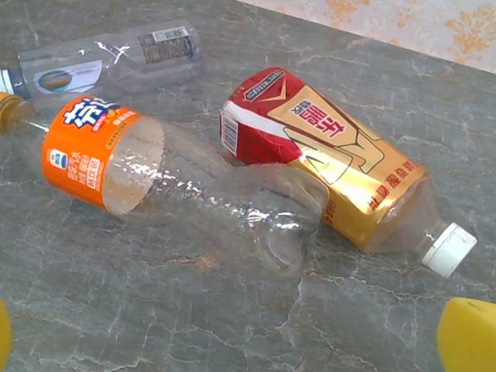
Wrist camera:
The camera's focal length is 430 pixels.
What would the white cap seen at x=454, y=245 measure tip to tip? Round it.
1 in
